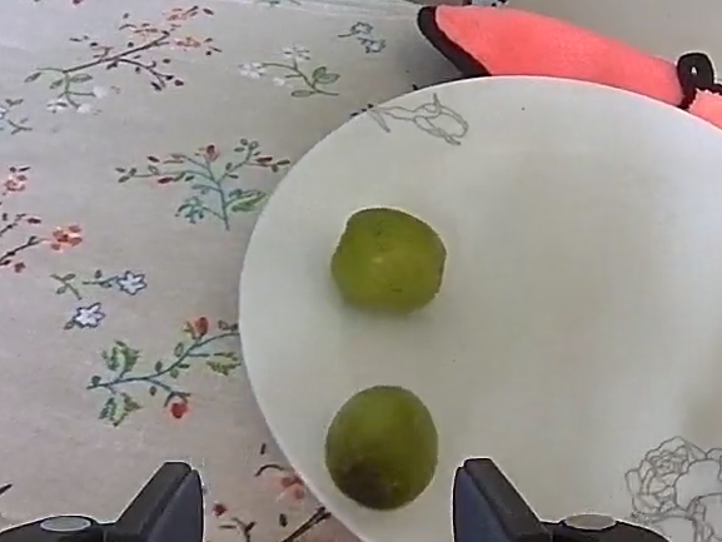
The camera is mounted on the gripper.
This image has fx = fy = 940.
What's the minimum gripper opening that fits around the green fruit @ (383, 431)? Answer: 0.028 meters.
What depth would a depth sensor at the camera report for the flowery cloth? Answer: 0.310 meters.
Checking: how far is the green fruit @ (383, 431) from the white plate @ (647, 329)? Answer: 0.101 meters.
